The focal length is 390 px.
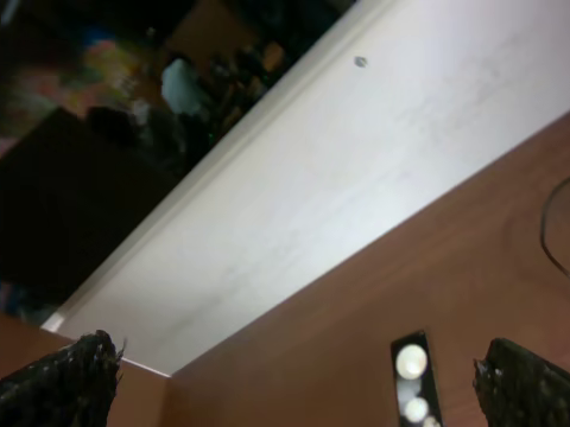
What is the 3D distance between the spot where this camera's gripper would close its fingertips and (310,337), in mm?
783

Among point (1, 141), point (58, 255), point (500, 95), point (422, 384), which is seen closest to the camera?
point (422, 384)

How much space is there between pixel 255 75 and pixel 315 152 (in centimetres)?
192.3

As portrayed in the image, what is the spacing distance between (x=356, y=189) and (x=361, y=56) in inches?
10.39

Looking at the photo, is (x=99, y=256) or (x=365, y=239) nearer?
(x=365, y=239)

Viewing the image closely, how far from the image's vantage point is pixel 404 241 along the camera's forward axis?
792 millimetres

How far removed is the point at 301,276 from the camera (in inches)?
37.06

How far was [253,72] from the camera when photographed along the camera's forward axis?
2468mm

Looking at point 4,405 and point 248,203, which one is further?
point 248,203

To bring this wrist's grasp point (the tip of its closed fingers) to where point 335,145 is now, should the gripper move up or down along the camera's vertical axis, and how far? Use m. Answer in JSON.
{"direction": "up", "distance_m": 0.162}

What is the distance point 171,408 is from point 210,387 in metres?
0.18

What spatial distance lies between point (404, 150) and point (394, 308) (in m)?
0.30

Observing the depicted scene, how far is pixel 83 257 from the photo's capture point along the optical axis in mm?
1235

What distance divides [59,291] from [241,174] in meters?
0.73

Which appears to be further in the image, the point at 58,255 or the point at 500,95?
the point at 58,255

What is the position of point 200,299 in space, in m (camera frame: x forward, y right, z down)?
(0.995, -0.215, 0.220)

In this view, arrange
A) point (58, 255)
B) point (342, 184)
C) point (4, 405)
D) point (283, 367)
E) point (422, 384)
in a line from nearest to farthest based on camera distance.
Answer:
point (4, 405)
point (422, 384)
point (342, 184)
point (283, 367)
point (58, 255)

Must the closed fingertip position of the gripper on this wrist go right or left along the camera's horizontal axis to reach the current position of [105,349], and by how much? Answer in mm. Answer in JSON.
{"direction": "left", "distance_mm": 46}

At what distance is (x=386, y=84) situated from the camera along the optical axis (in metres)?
0.65

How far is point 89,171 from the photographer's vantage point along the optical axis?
1.47 meters

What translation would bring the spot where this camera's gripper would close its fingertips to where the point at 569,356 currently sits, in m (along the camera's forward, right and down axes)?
(0.366, 0.351, 0.144)

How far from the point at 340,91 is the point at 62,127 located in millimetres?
1269

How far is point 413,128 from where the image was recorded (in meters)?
0.70

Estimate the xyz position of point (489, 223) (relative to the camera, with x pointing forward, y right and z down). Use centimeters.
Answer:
(65.9, 36.0, 1.8)

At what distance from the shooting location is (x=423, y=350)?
61.3 cm

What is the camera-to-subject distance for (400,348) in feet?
2.14

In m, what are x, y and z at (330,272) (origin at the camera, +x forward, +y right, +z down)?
(0.918, 0.110, 0.140)
